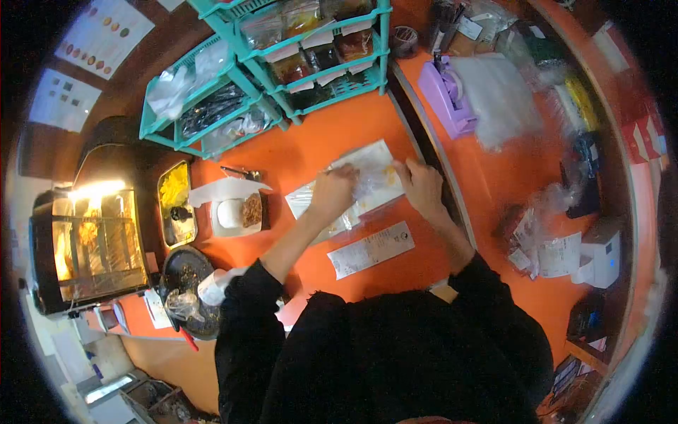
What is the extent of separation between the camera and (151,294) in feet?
2.15

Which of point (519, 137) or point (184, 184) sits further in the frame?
point (184, 184)

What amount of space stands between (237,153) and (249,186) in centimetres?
14.3

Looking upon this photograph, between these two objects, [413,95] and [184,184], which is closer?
[413,95]

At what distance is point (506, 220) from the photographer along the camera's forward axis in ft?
1.38

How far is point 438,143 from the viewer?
48.1 cm

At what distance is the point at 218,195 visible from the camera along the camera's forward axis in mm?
595

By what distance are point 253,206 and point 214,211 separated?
14.4 cm

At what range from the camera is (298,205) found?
39.8cm

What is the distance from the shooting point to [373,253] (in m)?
0.58

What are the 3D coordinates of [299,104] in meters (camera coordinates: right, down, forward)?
(-0.131, -0.346, 0.580)

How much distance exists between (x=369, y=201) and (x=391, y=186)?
0.162 ft

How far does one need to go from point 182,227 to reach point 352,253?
0.65m

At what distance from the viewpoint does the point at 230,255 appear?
59.6 cm

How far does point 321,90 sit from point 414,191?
46.1cm

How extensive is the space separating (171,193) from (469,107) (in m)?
1.00

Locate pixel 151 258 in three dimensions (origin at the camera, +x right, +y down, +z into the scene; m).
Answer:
(-0.760, 0.153, 0.599)

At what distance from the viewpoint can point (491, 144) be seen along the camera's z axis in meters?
0.44

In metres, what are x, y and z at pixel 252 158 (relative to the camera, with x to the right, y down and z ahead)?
(-0.291, -0.196, 0.641)

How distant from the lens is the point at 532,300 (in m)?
0.37
